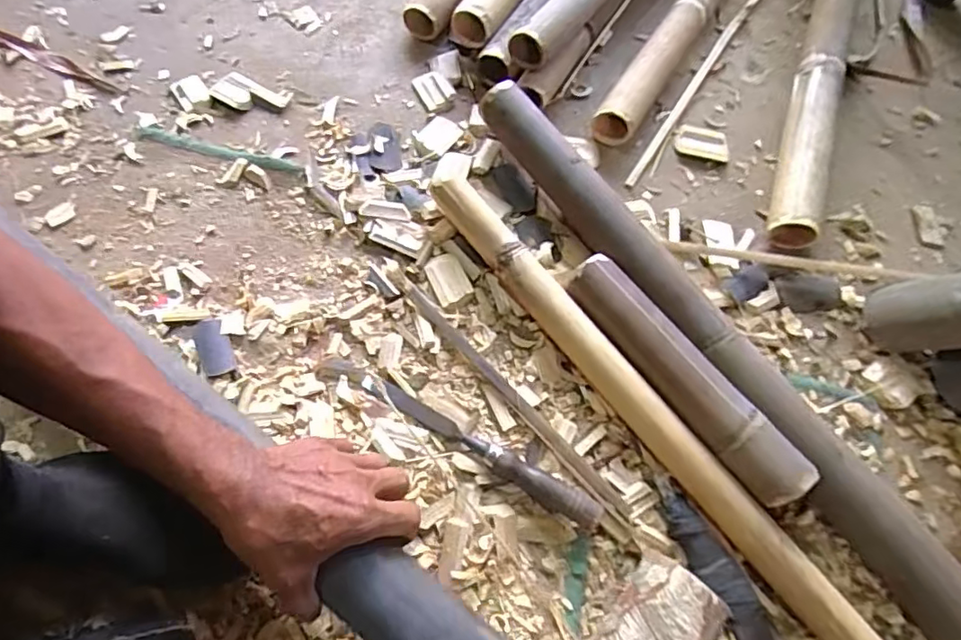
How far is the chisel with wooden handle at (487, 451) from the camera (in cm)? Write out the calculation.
Opposite edges: (323, 364), (598, 519)
Physical size ≈ 29.6 cm
Apparent size = √((598 - 323)² + (519 - 364)²) = 316 px
Focal length ≈ 570 px
Distance from the camera = focal length × physical size / apparent size = 570 × 29.6 / 316 = 53.4 cm
